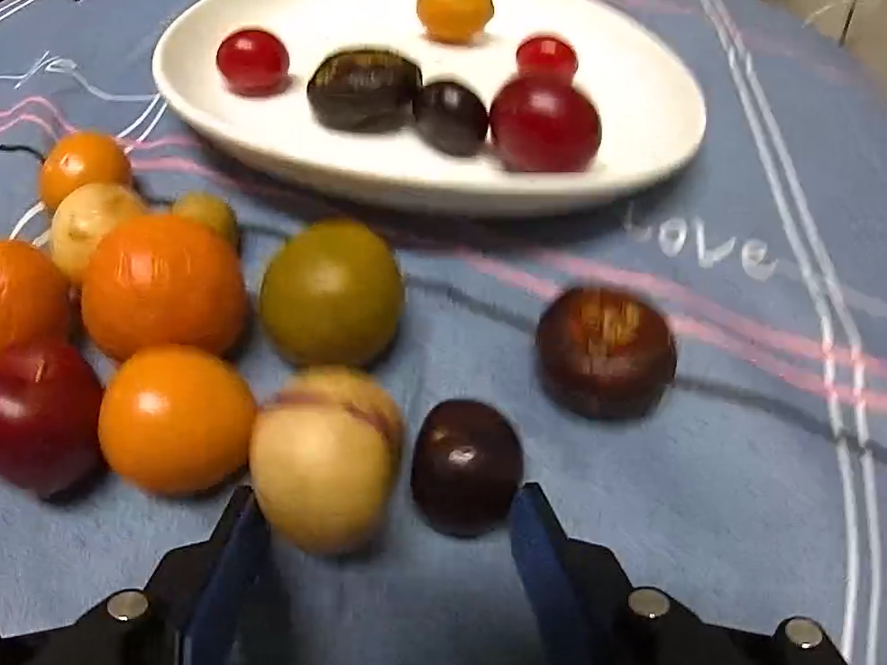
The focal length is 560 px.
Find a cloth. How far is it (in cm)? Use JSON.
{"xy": [848, 458], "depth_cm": 13.0}
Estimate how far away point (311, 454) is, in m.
0.10
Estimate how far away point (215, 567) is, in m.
0.09
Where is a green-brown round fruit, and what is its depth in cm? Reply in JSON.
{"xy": [333, 291], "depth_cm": 13.2}
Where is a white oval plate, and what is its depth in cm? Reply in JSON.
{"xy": [323, 6], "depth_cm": 28.0}
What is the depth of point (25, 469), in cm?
10.7
